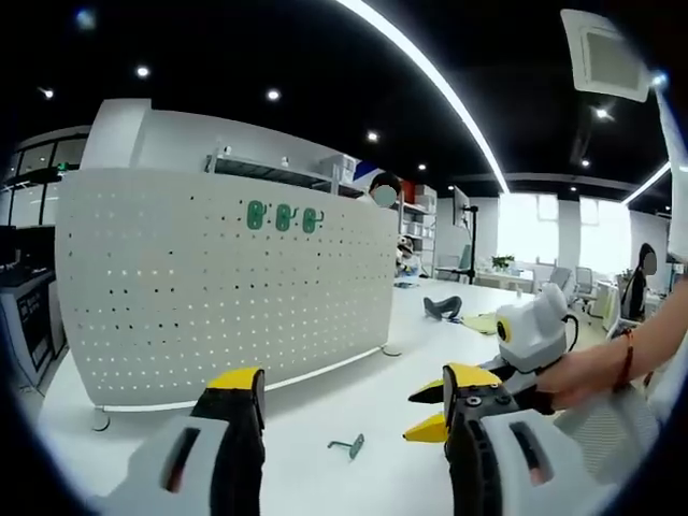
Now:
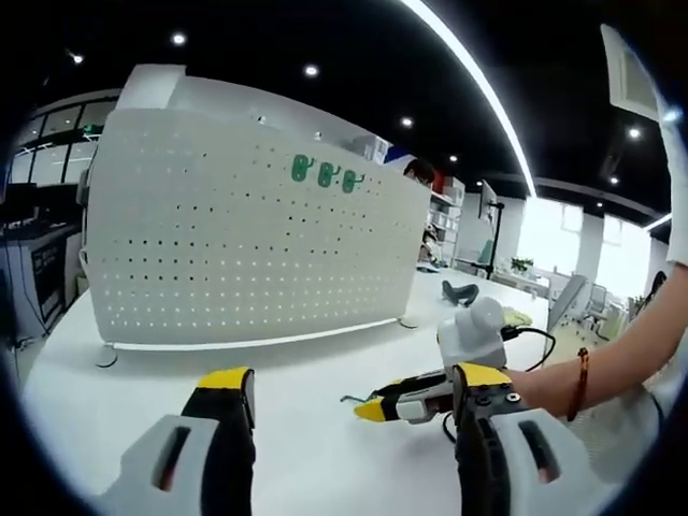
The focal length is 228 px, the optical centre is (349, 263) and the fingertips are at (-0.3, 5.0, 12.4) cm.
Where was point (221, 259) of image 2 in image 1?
[190, 320]
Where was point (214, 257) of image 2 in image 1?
[183, 318]
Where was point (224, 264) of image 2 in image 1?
[193, 325]
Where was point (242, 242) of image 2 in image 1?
[208, 300]
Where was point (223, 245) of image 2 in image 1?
[189, 306]
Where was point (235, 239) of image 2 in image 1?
[201, 298]
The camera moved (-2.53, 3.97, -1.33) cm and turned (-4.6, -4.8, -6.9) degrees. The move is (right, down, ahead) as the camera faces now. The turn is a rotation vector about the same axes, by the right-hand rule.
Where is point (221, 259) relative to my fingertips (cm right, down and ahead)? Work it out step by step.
Same point in image 1: (190, 320)
Lens distortion: too large to triangulate
Depth by eye ~ 30.4 cm
Right of the camera ~ -19.2 cm
Down from the camera ~ -0.5 cm
From the fingertips = (right, down, depth) - fingertips = (-19.2, -0.5, 30.4) - (-0.3, 5.0, 12.4) = (-18.9, -5.5, 18.0) cm
Would the fingertips close on that exact spot? no
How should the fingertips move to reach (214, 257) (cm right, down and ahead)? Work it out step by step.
Same point in image 1: (183, 318)
Lens distortion: too large to triangulate
Depth by eye ~ 29.6 cm
Right of the camera ~ -20.1 cm
Down from the camera ~ -0.8 cm
From the fingertips = (right, down, depth) - fingertips = (-20.1, -0.8, 29.6) - (-0.3, 5.0, 12.4) = (-19.8, -5.8, 17.2) cm
Would the fingertips close on that exact spot? no
